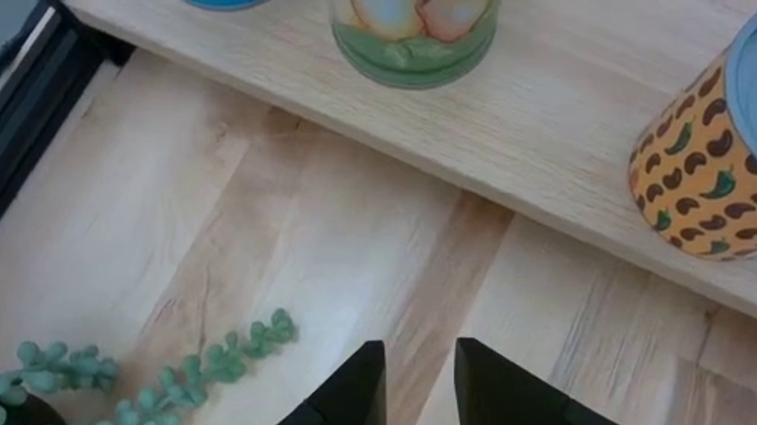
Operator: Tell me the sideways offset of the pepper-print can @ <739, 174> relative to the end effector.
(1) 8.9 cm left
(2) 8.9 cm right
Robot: 2
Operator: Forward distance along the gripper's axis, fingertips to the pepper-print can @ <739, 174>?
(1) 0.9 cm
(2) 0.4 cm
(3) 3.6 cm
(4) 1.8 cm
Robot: 3
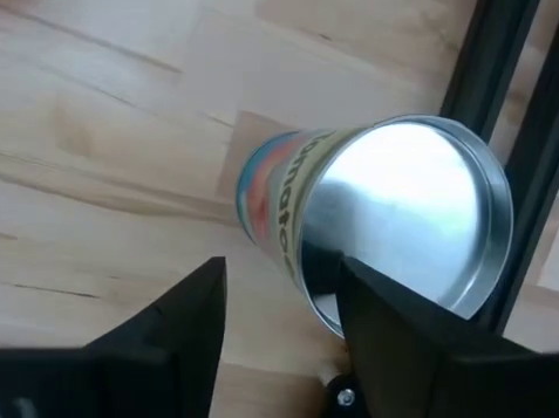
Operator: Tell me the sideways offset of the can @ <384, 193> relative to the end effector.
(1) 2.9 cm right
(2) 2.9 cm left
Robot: 1
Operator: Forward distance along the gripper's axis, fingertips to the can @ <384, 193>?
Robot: 0.8 cm
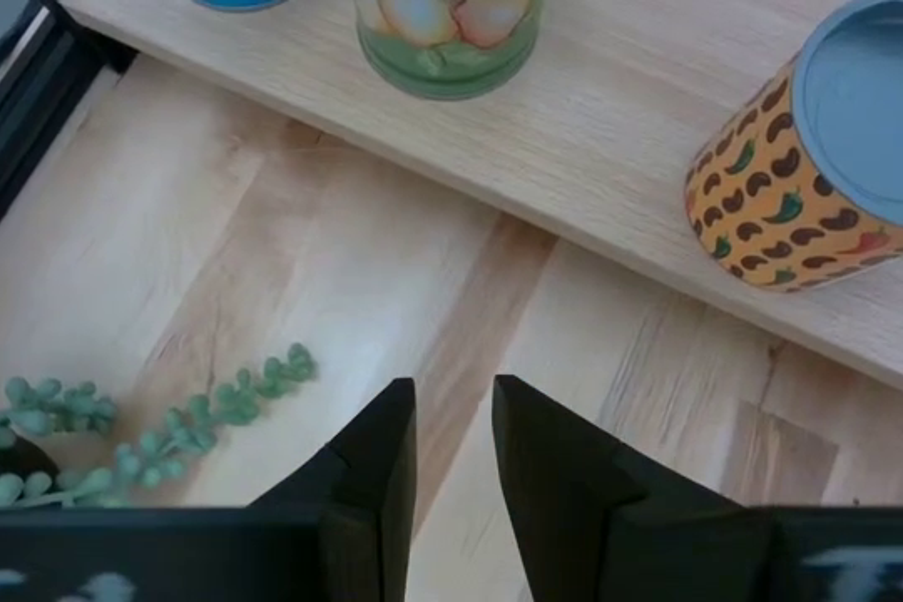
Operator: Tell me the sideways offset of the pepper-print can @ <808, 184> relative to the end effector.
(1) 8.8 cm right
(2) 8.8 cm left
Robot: 1
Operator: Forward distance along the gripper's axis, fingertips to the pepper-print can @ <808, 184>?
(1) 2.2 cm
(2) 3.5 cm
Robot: 2
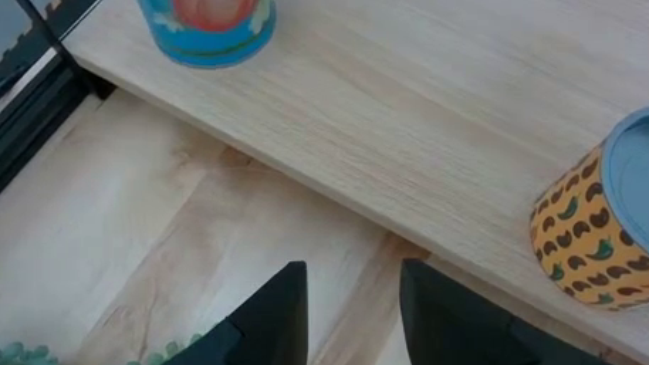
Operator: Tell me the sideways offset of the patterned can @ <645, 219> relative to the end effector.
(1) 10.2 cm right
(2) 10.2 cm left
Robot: 1
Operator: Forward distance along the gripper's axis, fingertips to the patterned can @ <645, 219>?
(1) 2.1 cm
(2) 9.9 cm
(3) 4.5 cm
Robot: 3
